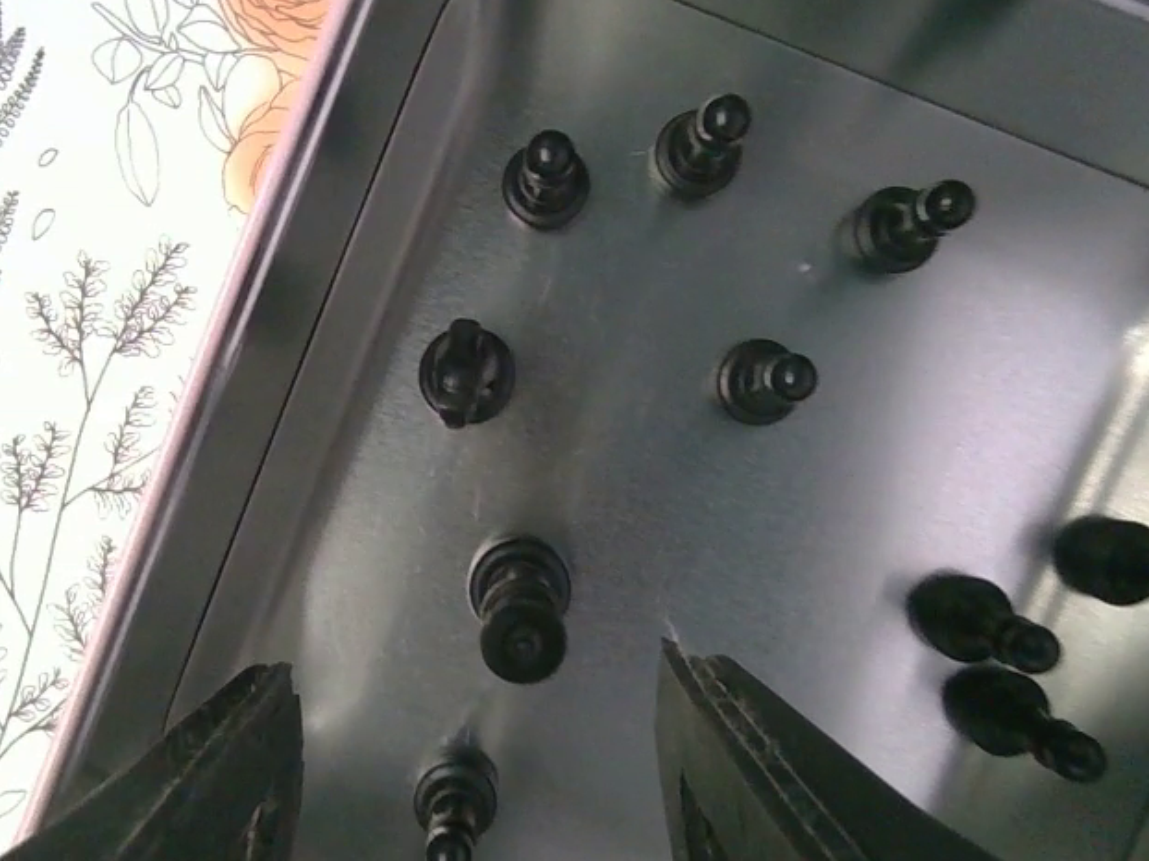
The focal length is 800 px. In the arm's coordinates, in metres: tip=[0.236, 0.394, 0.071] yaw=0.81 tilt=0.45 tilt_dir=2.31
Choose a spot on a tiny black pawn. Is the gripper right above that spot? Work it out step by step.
Tiny black pawn: at (996, 699)
Where the gripper would land: (494, 664)
Gap right in the picture ≈ 0.092 m
Gap up in the picture ≈ -0.016 m
Picture right, in the arm's axes = (cos(yaw), sin(yaw)) = (cos(0.81), sin(0.81)) = (0.689, 0.724)
Picture up, in the arm's axes = (-sin(yaw), cos(yaw)) = (-0.724, 0.689)
Move = gap right × picture right + gap up × picture up = 0.092 × (0.689, 0.724) + (-0.016) × (-0.724, 0.689) = (0.075, 0.056) m
Goal = tip + move = (0.236, 0.394) + (0.075, 0.056) = (0.311, 0.450) m
Distance to move = √(0.075² + 0.056²) = 0.094 m
Lined up (within 0.02 m)? 0.094 ≥ 0.02, so no
